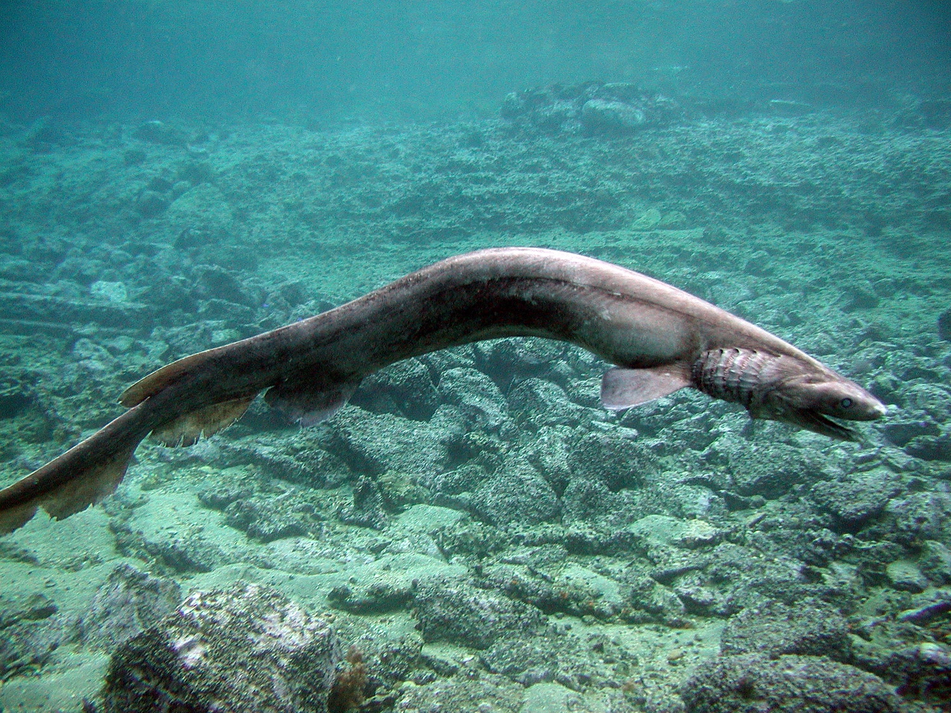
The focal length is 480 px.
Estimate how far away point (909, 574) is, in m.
3.943
